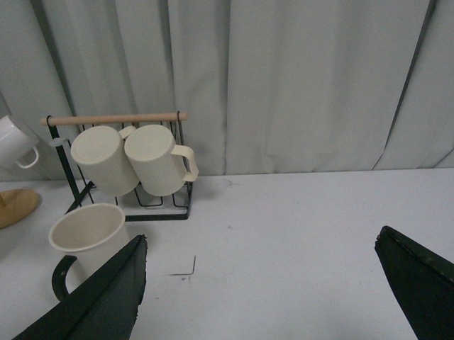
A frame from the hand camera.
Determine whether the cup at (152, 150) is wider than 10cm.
No

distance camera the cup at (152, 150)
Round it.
Roughly 42cm.

